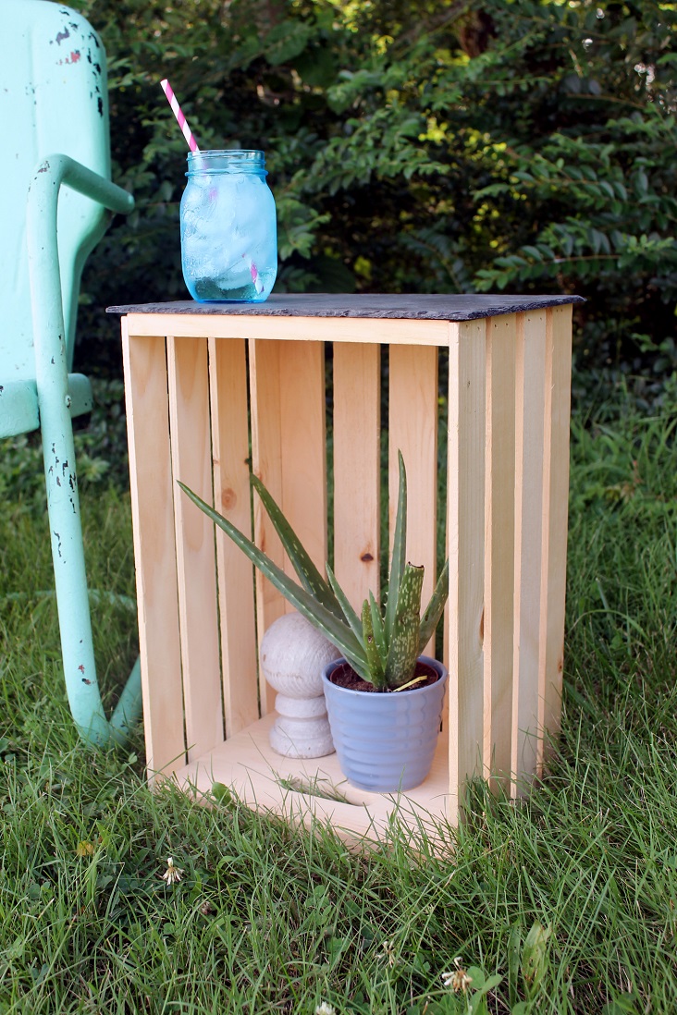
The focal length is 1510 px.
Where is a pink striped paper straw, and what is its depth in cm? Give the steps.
Position in the image: (178, 115)
Edges: (164, 80), (196, 151)
Span in the image = √((196 − 164)² + (151 − 80)²) = 78 px
True span ≈ 7.0 cm
Distance = focal length × true span / span in the image = 1510 × 7.0 / 78 = 135.5 cm
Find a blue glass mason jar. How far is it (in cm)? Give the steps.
Position in the image: (227, 226)
Edges: (226, 152), (231, 299)
Span in the image = √((231 − 226)² + (299 − 152)²) = 147 px
True span ≈ 13.3 cm
Distance = focal length × true span / span in the image = 1510 × 13.3 / 147 = 136.6 cm
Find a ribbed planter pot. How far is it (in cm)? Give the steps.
Position in the image: (385, 731)
Edges: (334, 745), (440, 715)
Span in the image = √((440 − 334)² + (745 − 715)²) = 110 px
True span ≈ 10.2 cm
Distance = focal length × true span / span in the image = 1510 × 10.2 / 110 = 140.0 cm
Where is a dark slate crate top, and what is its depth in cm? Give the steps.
Position in the image: (363, 304)
Edges: (106, 309), (582, 300)
Span in the image = √((582 − 106)² + (309 − 300)²) = 476 px
True span ≈ 41.1 cm
Distance = focal length × true span / span in the image = 1510 × 41.1 / 476 = 130.4 cm
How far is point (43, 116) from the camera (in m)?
1.615
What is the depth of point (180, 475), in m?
1.462
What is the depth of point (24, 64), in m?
1.618
